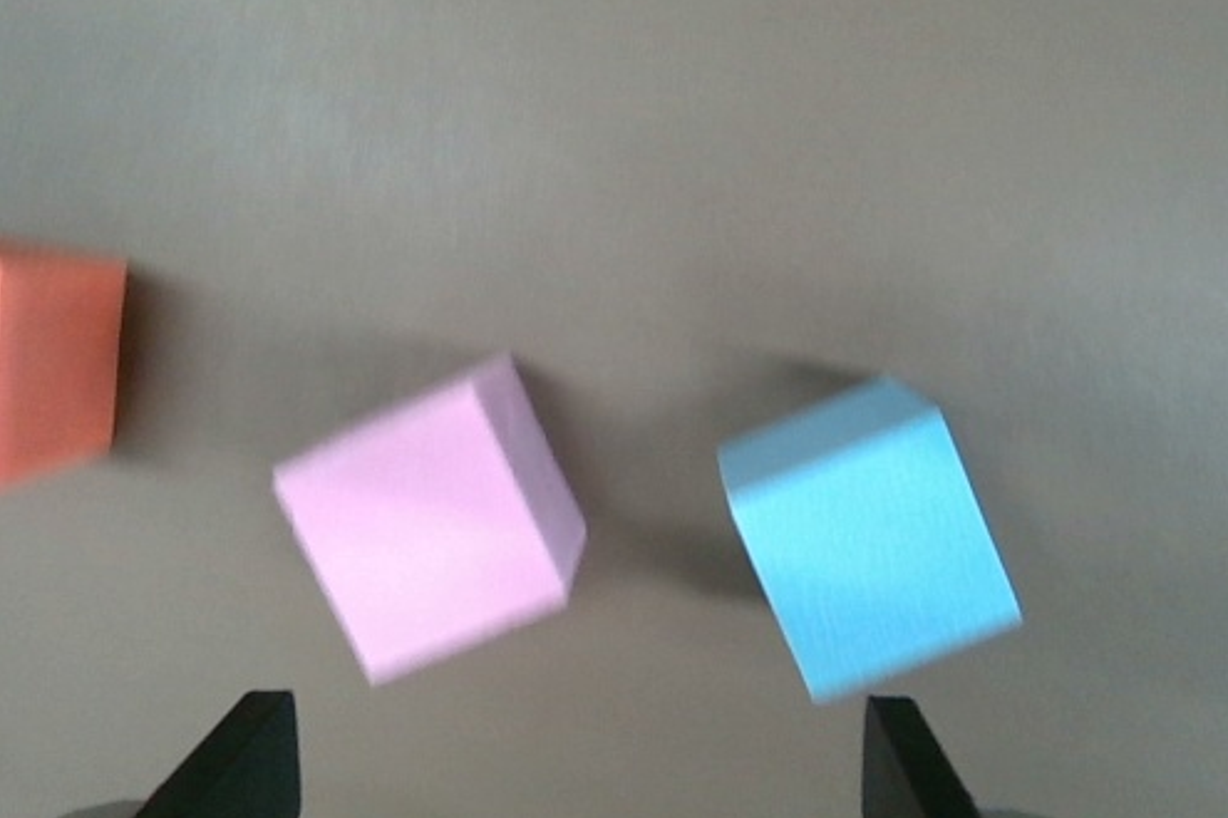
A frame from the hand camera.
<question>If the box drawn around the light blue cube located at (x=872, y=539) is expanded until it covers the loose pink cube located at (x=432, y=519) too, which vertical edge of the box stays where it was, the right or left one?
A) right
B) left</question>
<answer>A) right</answer>
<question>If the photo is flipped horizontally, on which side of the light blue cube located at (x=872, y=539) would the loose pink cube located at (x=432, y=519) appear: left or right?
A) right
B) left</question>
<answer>A) right</answer>
